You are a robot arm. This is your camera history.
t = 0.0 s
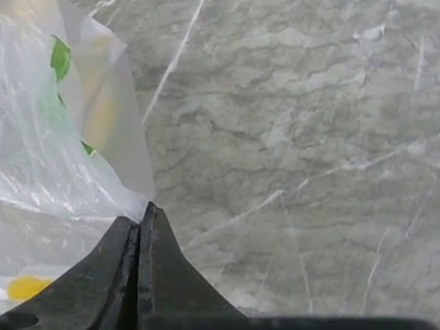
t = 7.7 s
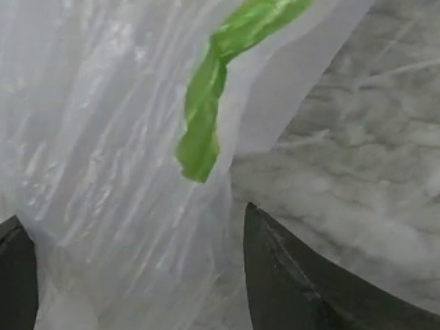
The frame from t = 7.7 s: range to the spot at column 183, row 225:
18.0 cm.
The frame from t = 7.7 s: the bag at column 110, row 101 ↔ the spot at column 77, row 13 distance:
3.4 cm.
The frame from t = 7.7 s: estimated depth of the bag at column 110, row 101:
17.6 cm.
